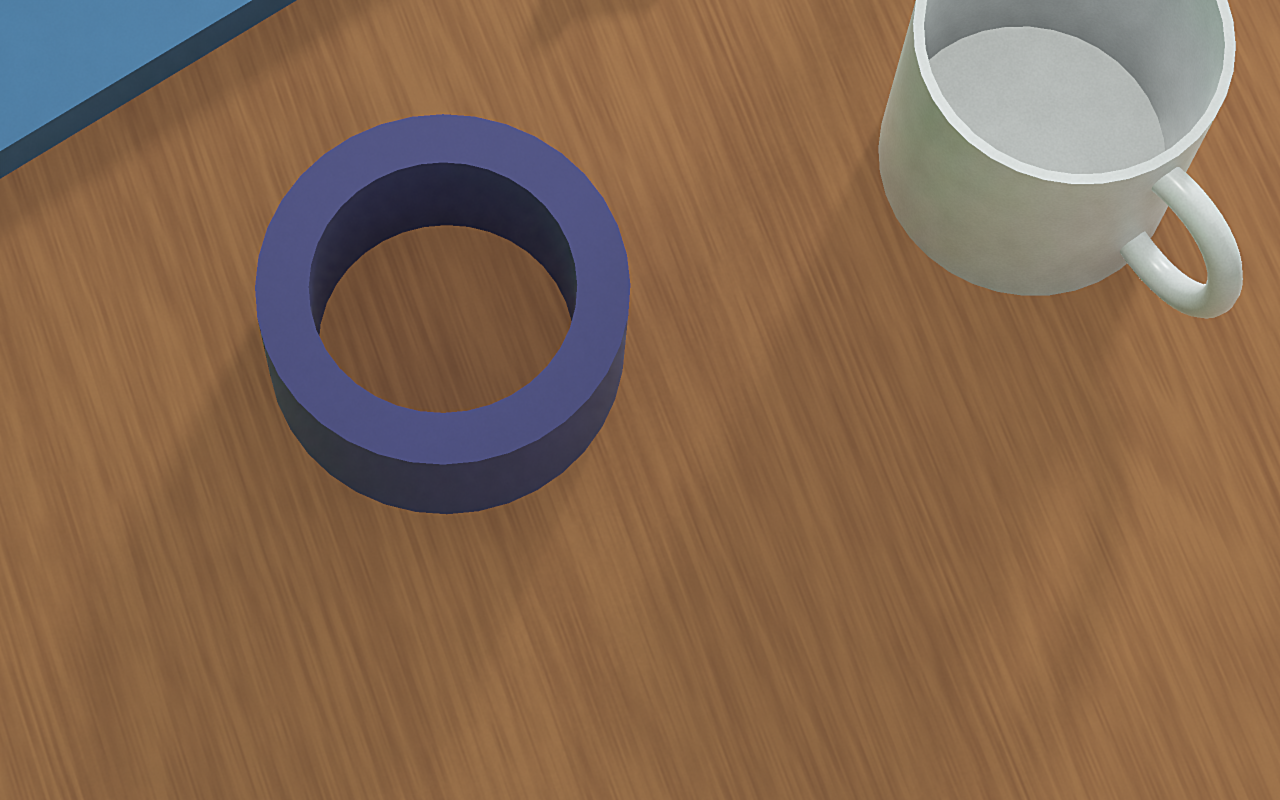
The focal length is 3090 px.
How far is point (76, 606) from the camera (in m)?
0.892
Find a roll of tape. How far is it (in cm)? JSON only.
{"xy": [430, 192], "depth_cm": 90.9}
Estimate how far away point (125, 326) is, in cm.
92.0
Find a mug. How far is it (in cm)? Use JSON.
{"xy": [1064, 119], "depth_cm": 95.0}
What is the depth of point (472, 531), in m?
0.904
